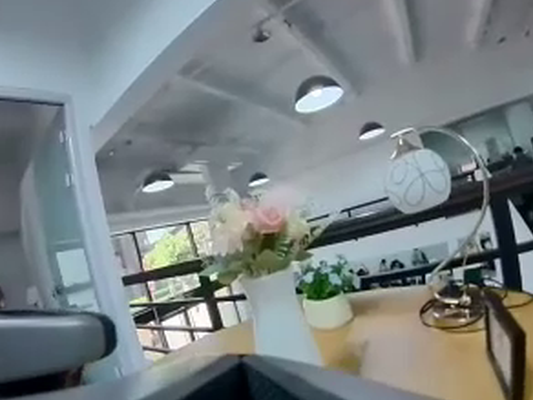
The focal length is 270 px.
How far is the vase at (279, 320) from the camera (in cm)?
32.3
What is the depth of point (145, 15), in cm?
137.8
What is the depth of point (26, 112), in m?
1.565
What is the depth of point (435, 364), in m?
0.339
